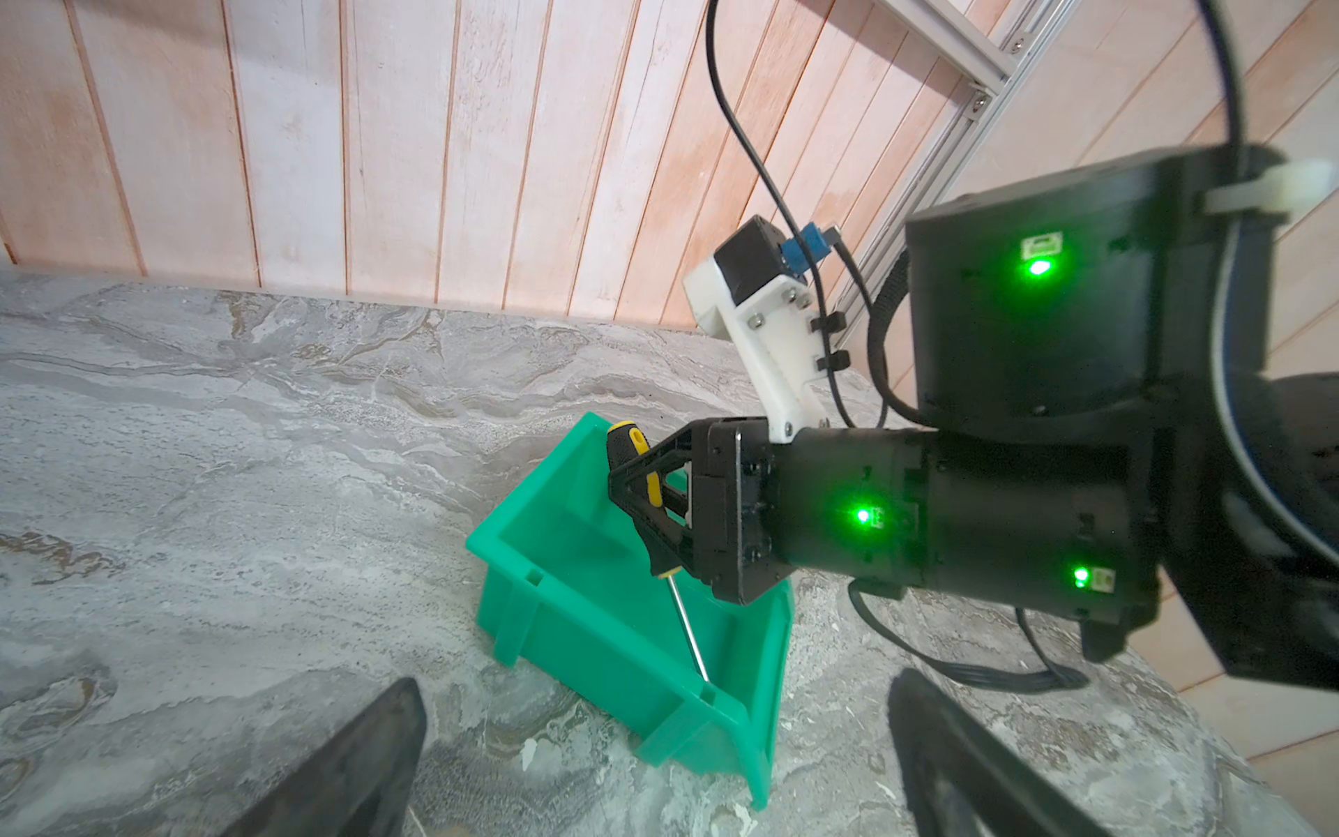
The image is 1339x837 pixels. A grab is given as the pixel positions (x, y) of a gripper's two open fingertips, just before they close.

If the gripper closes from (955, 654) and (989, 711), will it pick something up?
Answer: Yes

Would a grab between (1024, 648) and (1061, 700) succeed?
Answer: No

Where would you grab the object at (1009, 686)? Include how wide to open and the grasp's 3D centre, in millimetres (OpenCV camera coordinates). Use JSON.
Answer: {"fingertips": [[957, 654], [992, 713]], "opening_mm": 41, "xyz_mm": [247, 185, 365]}

